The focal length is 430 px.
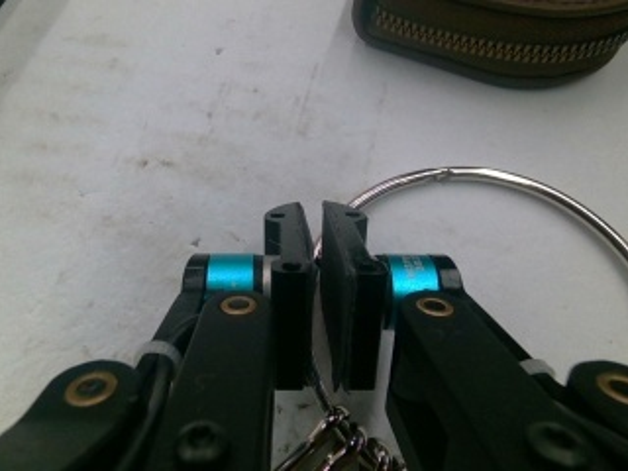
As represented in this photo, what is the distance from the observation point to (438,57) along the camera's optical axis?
0.14m

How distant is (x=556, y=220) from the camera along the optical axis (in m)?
0.12

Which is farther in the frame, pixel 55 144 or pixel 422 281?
pixel 55 144

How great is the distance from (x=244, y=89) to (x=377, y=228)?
62mm

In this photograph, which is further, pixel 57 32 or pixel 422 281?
pixel 57 32

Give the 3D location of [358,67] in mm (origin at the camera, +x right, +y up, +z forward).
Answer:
(14, 54, 139)

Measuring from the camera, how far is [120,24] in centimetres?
14.3

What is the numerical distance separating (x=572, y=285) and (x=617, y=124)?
0.06m

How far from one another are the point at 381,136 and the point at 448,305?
70 millimetres

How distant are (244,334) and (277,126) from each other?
8.2 centimetres

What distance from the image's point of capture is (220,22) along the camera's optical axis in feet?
0.48

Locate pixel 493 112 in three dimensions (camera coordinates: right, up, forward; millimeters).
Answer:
(54, 37, 134)

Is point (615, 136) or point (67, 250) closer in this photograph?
point (67, 250)

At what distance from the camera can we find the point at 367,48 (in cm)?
14.2

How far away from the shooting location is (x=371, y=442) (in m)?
0.10

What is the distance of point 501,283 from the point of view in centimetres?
11.4

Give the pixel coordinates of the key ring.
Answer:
(546, 210)

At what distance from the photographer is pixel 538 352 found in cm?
10.8
